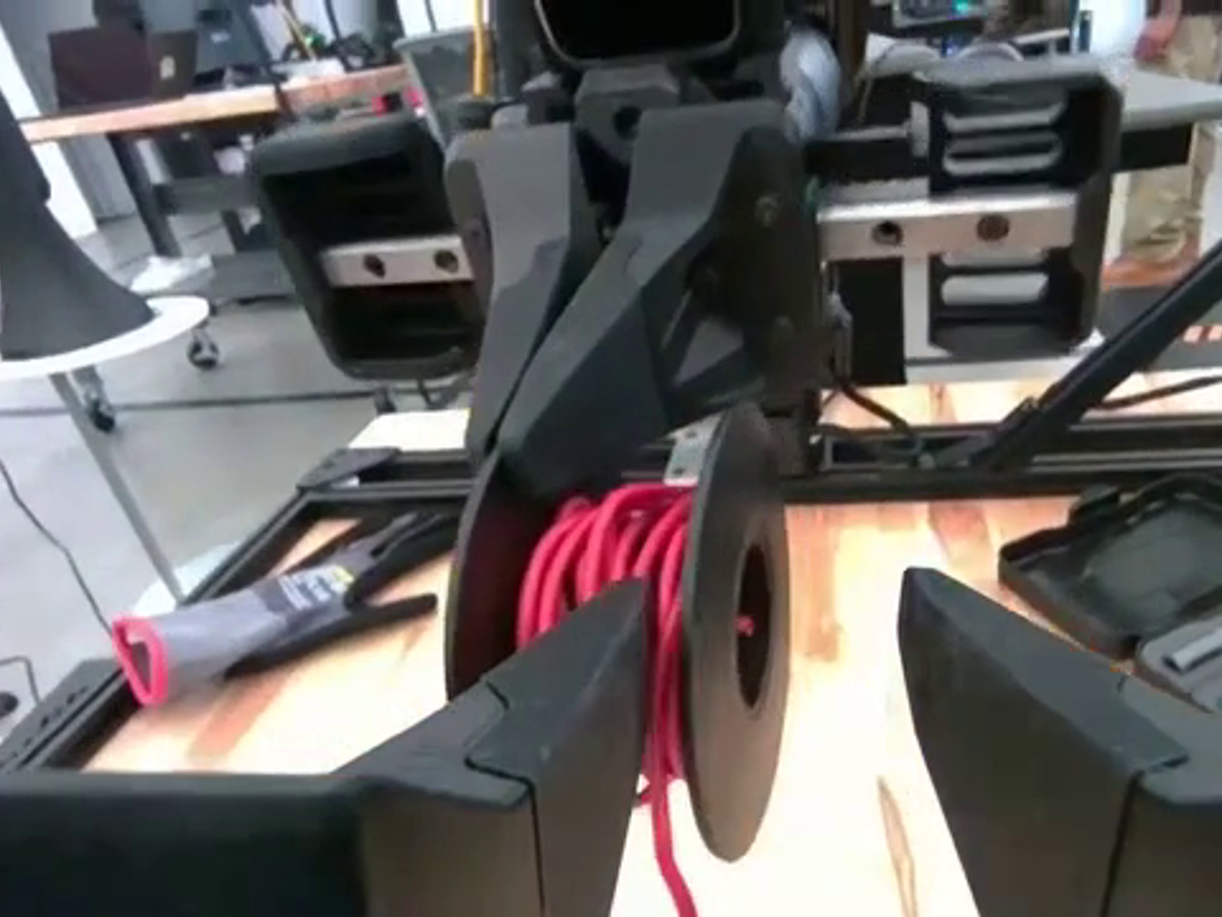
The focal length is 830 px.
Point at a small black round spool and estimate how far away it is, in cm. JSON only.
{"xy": [734, 576], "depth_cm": 12.0}
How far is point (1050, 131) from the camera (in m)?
0.154
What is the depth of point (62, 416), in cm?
331.7
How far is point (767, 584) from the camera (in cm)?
13.6
